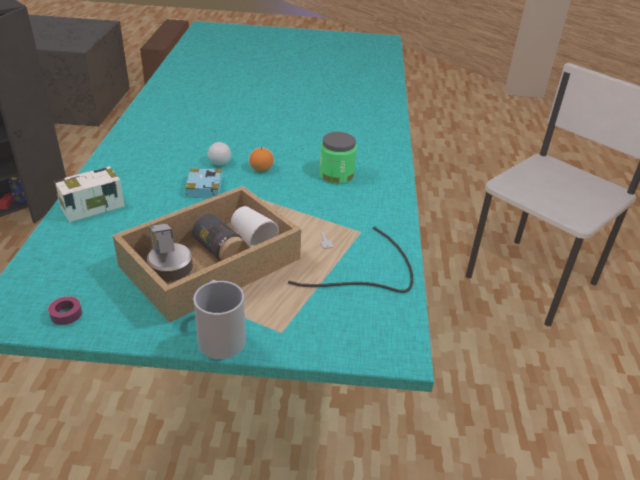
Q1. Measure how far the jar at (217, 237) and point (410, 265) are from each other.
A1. 0.39 m.

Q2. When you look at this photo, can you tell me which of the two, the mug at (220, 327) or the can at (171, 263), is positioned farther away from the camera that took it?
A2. The can.

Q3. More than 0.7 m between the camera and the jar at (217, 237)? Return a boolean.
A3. True

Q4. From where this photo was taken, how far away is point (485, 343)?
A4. 2.33 m.

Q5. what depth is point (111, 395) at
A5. 2.06 m.

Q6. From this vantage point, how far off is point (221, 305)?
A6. 1.07 m.

